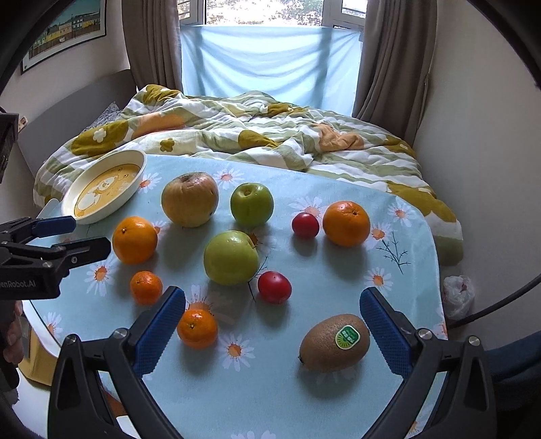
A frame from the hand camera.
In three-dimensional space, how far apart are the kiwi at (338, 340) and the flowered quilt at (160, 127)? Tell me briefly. Straight line: 40.3 in.
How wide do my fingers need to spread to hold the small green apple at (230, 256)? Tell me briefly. Roughly 2.0 in.
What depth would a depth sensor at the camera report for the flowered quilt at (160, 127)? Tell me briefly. About 30.6 in.
